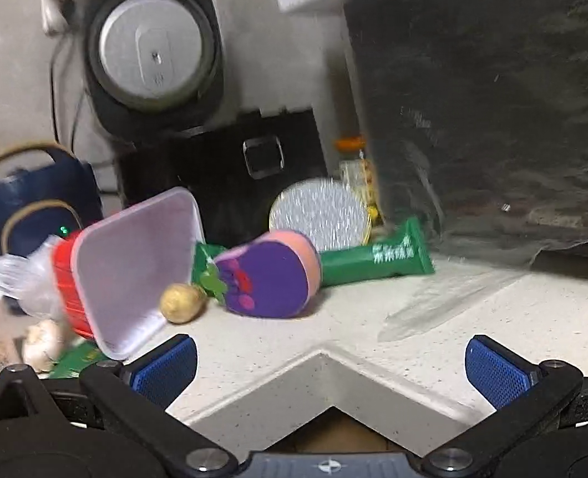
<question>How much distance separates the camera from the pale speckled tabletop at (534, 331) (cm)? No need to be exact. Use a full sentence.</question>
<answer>The camera sees the pale speckled tabletop at (534, 331) at a depth of 24 cm.</answer>
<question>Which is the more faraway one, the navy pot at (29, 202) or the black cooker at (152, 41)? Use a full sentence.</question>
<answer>Given the navy pot at (29, 202) and the black cooker at (152, 41), the farther one from the lens is the black cooker.</answer>
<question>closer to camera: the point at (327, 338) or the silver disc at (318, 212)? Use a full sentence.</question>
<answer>Between the point at (327, 338) and the silver disc at (318, 212), the one closer to the camera is the point at (327, 338).</answer>
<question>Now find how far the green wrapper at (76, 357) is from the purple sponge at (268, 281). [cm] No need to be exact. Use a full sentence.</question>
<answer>From the purple sponge at (268, 281) to the green wrapper at (76, 357) it is 19 cm.</answer>
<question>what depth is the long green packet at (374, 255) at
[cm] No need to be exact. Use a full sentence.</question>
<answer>Measured from the camera, the long green packet at (374, 255) is 37 cm away.</answer>
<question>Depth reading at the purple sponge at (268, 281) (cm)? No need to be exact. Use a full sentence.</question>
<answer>The purple sponge at (268, 281) appears at a camera distance of 34 cm.</answer>
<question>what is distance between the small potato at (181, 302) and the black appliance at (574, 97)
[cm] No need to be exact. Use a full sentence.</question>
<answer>The distance separating the small potato at (181, 302) and the black appliance at (574, 97) is roughly 35 cm.</answer>
